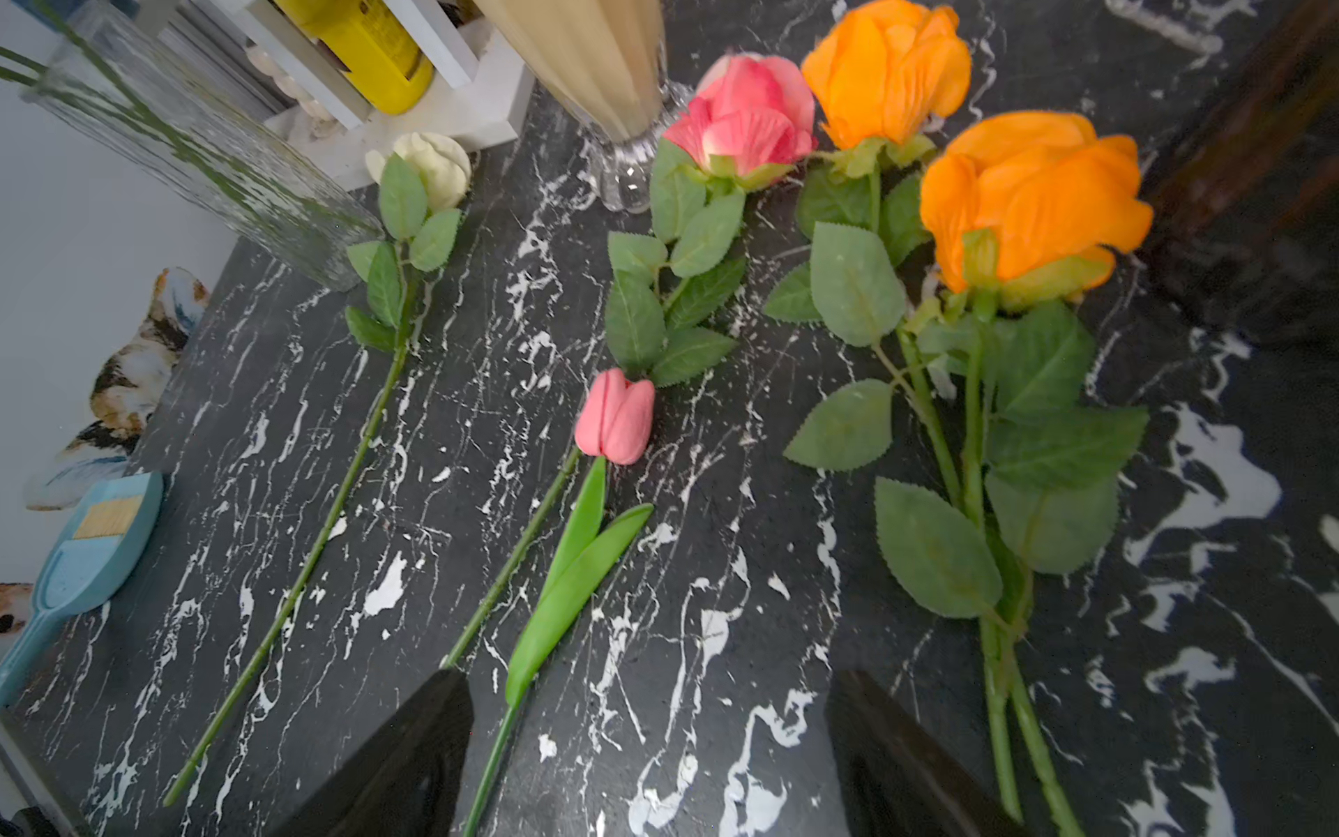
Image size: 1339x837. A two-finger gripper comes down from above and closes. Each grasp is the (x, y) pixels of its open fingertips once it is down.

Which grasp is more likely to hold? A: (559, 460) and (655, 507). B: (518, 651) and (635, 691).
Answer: A

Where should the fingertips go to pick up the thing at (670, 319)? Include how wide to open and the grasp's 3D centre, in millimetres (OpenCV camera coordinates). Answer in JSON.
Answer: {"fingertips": [[575, 451], [669, 467]], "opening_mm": 59, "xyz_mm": [-16, 18, 251]}

